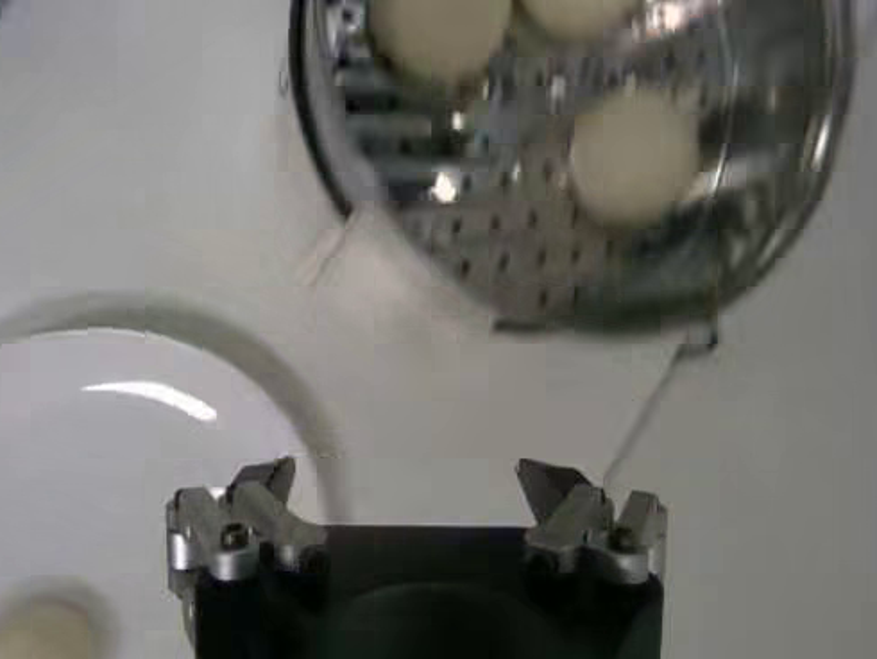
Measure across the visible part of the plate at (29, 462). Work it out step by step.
True size: about 19.5 cm
Edges: (67, 333), (67, 602)
Apparent size = 602 - 333 = 269 px
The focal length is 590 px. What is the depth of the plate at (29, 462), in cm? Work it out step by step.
Depth = focal length * true size / apparent size = 590 * 19.5 / 269 = 42.8 cm
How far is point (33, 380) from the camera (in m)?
0.399
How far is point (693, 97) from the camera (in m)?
0.372
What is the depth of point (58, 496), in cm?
41.4
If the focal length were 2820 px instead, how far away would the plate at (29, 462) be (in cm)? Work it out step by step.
Depth = focal length * true size / apparent size = 2820 * 19.5 / 269 = 204.4 cm
